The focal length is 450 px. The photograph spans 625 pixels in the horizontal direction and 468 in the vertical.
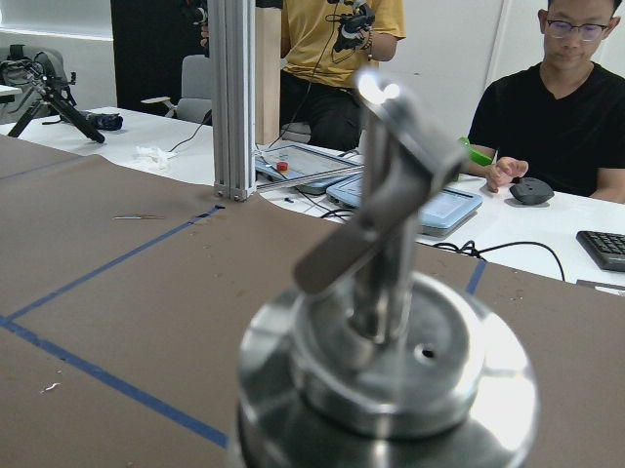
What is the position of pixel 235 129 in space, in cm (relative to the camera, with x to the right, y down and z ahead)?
(-11.9, -15.8, 69.0)

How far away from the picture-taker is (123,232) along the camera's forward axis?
635 millimetres

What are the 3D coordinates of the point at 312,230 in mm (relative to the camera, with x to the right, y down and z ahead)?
(-1, -3, 671)

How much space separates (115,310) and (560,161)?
1275mm

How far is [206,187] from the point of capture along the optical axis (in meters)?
0.806

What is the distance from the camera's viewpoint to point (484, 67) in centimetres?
225.4

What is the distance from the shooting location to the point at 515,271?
23.26 inches

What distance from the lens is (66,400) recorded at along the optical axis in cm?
36.6

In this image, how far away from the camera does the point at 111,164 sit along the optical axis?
0.894 meters

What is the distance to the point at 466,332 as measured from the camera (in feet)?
0.463

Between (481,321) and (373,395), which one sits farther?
(481,321)

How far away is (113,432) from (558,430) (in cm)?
35.0

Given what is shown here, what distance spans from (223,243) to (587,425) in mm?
455

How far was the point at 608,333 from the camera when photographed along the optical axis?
48.2cm

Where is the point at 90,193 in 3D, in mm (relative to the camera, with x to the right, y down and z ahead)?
(-374, -65, 756)

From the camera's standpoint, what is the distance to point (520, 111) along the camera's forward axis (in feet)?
4.362

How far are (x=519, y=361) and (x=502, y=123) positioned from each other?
4.520ft

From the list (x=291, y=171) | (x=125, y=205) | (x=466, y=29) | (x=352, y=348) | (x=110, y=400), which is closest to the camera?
(x=352, y=348)

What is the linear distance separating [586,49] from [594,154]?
0.957ft

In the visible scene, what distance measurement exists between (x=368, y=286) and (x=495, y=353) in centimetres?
5.0

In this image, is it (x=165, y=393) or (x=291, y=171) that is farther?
(x=291, y=171)

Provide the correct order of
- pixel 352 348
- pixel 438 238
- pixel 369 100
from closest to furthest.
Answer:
pixel 369 100, pixel 352 348, pixel 438 238

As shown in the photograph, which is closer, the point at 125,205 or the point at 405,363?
the point at 405,363
